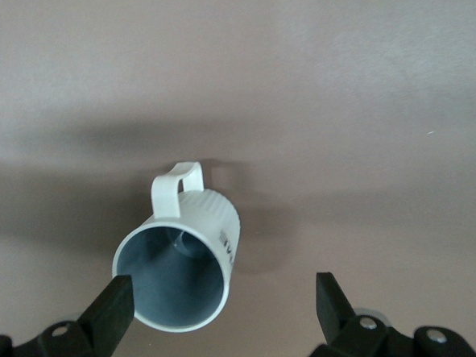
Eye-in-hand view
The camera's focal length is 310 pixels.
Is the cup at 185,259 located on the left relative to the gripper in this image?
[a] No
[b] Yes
b
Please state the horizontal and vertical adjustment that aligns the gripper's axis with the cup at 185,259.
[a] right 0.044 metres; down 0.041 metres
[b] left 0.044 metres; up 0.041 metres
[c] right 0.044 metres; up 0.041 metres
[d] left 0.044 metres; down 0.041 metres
d
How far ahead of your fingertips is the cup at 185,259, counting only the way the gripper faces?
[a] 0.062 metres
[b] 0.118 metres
b
